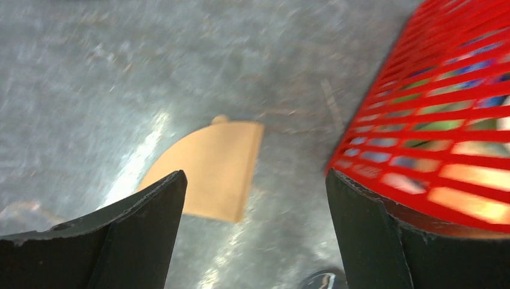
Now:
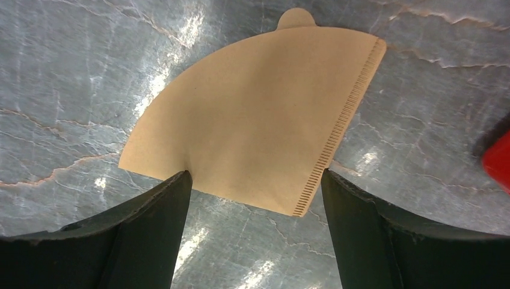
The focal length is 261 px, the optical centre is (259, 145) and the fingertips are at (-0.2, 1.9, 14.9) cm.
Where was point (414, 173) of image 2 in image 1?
[297, 188]
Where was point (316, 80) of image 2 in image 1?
[233, 145]
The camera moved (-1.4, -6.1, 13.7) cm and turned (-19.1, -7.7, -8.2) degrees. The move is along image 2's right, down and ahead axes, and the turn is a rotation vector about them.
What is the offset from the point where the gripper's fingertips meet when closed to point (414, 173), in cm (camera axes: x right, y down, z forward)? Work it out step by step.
In image 1: (297, 188)
Lens distortion: small
Corrected for the turn = (297, 188) rotated by (19.1, 7.7, 8.2) degrees = (333, 108)
Parallax in x = 333 - 414 = -81 px
Pixels from centre = 333 - 259 = 74 px
Depth = (focal length * move right - pixels from centre * move ahead) / parallax = (261 * (-1.4) - 74 * 13.7) / (-81) = (-365.4 - 1013.8) / (-81) = -1379.2 / (-81) = 17.0 cm
Right of the camera = (x - centre x) * depth / focal length = (414 - 259) * 17.0 / 261 = 10.1 cm
Down from the camera = (y - centre y) * depth / focal length = (173 - 145) * 17.0 / 261 = 1.8 cm
Offset = (right, down, depth) - fingertips = (10.1, 1.8, 17.0) - (-0.2, 1.9, 14.9) = (10.3, -0.1, 2.1) cm
Would closing now pinch that exact spot? no
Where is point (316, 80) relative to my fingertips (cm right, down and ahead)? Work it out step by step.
In image 1: (233, 145)
Lens distortion: small
Corrected for the turn = (233, 145) rotated by (19.1, 7.7, 8.2) degrees = (275, 54)
Parallax in x = 275 - 316 = -41 px
Pixels from centre = 275 - 259 = 16 px
Depth = (focal length * move right - pixels from centre * move ahead) / parallax = (261 * (-1.4) - 16 * 13.7) / (-41) = (-365.4 - 219.2) / (-41) = -584.6 / (-41) = 14.3 cm
Right of the camera = (x - centre x) * depth / focal length = (316 - 259) * 14.3 / 261 = 3.1 cm
Down from the camera = (y - centre y) * depth / focal length = (80 - 145) * 14.3 / 261 = -3.6 cm
Offset = (right, down, depth) - fingertips = (3.1, -3.6, 14.3) - (-0.2, 1.9, 14.9) = (3.3, -5.5, -0.6) cm
Would closing now pinch that exact spot? no
